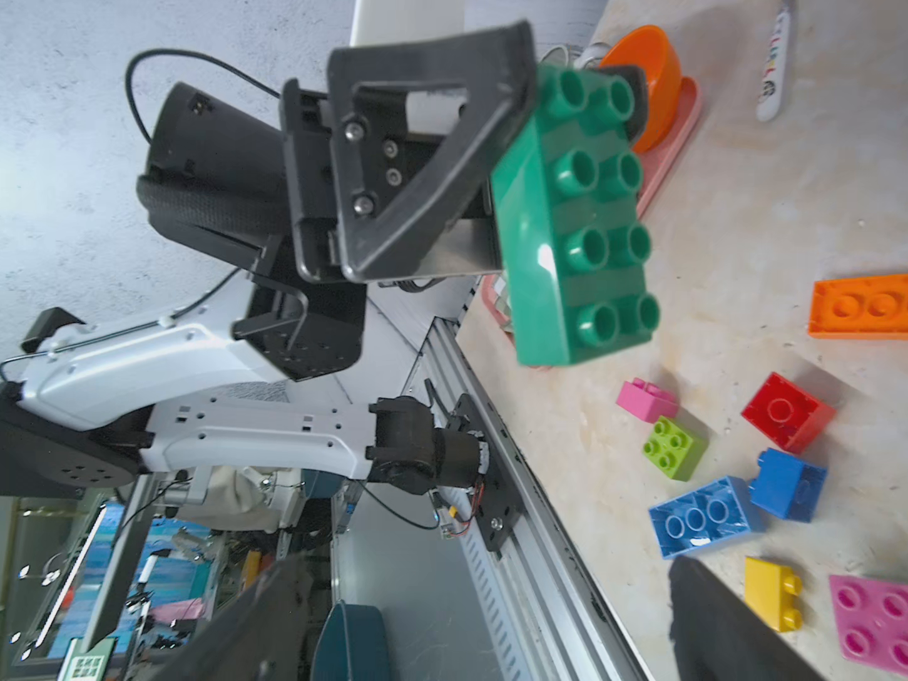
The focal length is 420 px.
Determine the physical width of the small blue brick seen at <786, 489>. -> About 3.5 centimetres across.
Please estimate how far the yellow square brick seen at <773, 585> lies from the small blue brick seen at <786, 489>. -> The distance is about 5.2 centimetres.
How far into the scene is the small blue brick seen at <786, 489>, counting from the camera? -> 22.7 centimetres.
